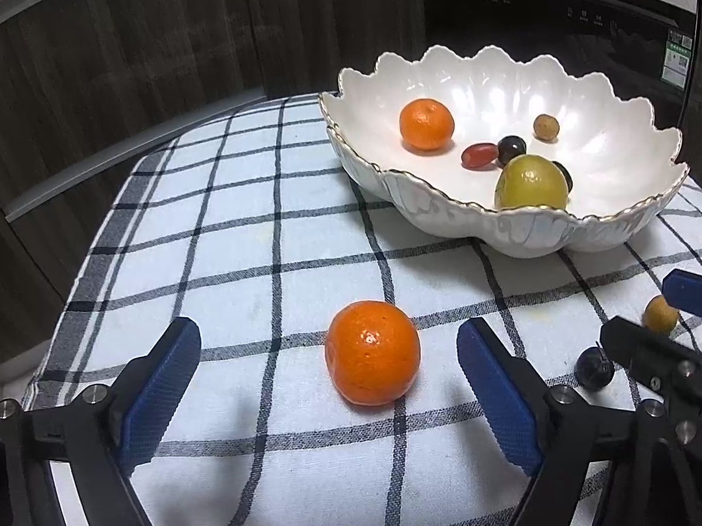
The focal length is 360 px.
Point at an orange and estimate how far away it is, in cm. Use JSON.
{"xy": [372, 353], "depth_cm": 12.7}
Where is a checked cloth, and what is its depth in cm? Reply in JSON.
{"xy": [239, 235], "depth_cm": 24.3}
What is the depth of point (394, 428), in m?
0.134
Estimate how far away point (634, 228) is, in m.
0.132
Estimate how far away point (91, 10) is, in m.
0.416
